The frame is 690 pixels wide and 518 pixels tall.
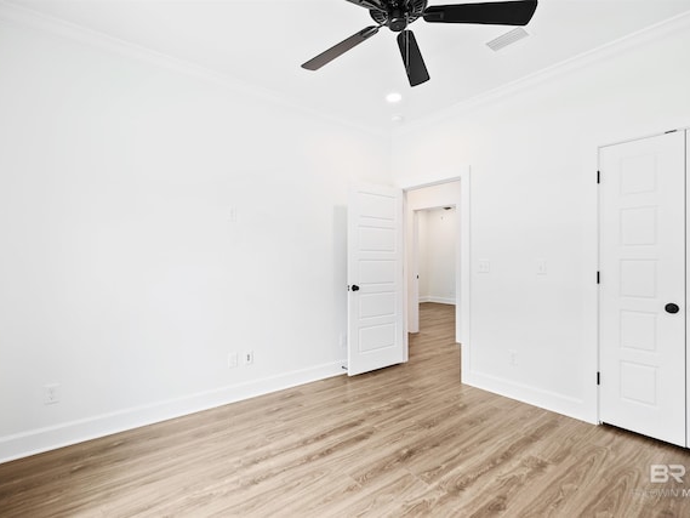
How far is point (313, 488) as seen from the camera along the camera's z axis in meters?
2.02

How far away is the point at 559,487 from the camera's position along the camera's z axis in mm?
2043

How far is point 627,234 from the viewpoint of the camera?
2.67 m

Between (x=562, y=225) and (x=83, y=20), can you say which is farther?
(x=562, y=225)

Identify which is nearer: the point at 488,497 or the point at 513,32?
the point at 488,497

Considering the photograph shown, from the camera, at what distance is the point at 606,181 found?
2769 millimetres

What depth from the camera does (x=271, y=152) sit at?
3544 mm

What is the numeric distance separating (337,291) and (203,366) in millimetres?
1607

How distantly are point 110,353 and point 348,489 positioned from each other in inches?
78.4

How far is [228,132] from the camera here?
129 inches

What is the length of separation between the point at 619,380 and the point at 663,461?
22.3 inches

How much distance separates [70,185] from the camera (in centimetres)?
253

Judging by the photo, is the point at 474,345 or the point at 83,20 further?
the point at 474,345

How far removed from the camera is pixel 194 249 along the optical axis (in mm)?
3049

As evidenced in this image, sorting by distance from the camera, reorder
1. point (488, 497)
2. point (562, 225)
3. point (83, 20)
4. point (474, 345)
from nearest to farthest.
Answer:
1. point (488, 497)
2. point (83, 20)
3. point (562, 225)
4. point (474, 345)

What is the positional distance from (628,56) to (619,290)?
176 centimetres

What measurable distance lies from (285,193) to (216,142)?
2.63ft

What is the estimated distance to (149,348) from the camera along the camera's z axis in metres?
2.83

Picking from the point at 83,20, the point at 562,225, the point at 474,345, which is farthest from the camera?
the point at 474,345

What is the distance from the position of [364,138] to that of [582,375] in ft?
10.7

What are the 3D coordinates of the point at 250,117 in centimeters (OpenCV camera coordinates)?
(-91, -136, 341)

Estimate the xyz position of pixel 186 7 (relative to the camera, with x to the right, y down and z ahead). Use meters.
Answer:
(-1.03, -1.63, 2.30)

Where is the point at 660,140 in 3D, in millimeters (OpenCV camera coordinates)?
(2228, -841, 2524)
